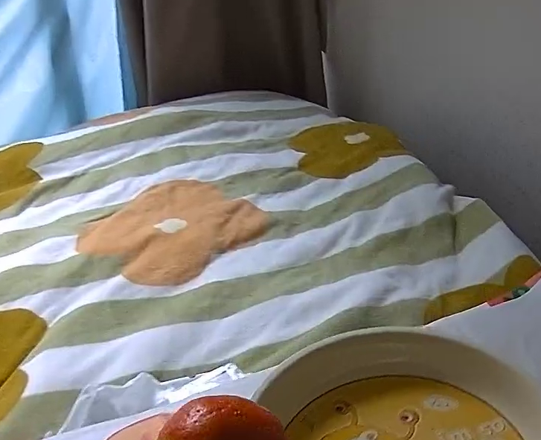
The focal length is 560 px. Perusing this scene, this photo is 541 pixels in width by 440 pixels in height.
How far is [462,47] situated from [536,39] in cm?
19.1

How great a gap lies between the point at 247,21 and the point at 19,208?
2.626 feet

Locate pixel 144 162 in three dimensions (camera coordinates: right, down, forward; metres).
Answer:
(-0.233, -0.112, 1.027)

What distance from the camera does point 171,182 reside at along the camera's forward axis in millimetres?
964

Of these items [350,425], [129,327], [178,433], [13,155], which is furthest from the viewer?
[13,155]

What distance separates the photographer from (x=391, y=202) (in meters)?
0.858

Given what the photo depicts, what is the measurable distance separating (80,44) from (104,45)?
6.6 cm

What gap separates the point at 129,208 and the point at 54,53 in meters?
0.740

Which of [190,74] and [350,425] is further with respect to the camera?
[190,74]

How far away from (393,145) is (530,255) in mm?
388

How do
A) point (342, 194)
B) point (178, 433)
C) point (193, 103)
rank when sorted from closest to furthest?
point (178, 433) < point (342, 194) < point (193, 103)

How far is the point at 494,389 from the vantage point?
318 mm

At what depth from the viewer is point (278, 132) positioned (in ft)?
3.758

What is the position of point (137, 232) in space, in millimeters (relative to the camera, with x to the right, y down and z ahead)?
(-203, 16, 836)

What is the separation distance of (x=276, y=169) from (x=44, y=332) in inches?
20.23

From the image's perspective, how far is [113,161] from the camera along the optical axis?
3.398 feet

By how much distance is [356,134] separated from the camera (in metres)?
1.087

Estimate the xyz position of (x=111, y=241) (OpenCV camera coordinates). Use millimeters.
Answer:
(-238, 28, 816)

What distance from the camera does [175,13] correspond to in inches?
51.72

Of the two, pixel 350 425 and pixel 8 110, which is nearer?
pixel 350 425

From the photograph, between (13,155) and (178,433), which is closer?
(178,433)

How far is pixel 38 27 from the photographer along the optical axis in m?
1.332

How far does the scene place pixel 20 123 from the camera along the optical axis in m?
1.409
